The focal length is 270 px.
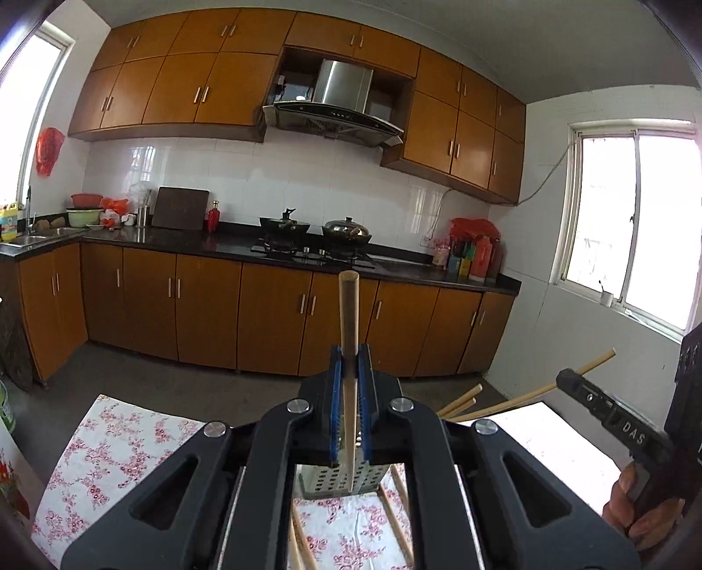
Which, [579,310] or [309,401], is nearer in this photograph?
[309,401]

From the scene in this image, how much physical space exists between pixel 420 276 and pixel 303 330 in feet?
2.56

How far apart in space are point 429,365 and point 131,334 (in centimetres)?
198.0

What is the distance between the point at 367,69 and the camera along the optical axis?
1.36m

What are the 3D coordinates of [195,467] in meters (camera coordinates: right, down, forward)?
(-0.039, 0.046, 0.048)

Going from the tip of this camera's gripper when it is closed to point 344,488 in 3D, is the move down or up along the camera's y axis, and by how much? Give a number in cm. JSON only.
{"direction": "down", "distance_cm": 27.6}

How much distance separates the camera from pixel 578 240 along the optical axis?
141.9 cm

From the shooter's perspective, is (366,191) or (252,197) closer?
(252,197)

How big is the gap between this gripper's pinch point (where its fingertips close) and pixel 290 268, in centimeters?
127.9

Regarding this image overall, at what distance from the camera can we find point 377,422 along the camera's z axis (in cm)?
6.8

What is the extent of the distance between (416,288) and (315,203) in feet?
2.98

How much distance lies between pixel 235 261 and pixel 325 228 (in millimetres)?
595

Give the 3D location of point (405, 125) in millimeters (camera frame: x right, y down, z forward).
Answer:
(358, -1034, 1510)

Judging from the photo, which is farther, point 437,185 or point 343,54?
point 437,185

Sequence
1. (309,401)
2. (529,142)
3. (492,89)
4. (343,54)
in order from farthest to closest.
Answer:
(529,142) > (492,89) > (343,54) > (309,401)

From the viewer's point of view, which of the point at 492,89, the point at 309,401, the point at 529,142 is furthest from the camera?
the point at 529,142

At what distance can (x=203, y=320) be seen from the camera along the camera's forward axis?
132.5 centimetres

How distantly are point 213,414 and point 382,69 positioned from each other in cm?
226.7

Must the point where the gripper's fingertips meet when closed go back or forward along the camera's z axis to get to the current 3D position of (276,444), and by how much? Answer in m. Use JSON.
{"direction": "back", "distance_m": 0.075}

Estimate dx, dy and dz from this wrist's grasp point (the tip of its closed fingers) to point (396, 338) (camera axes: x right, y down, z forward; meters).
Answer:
(0.286, 0.295, 1.513)

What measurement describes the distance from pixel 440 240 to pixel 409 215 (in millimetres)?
336

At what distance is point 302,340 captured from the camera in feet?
4.92

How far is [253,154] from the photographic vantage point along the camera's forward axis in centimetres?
164.1

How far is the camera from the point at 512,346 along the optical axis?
177.3cm

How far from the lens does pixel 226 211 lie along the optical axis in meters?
1.70

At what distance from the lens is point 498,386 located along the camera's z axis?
1.83m

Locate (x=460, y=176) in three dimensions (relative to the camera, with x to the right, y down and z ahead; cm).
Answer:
(76.2, -75.4, 165.8)
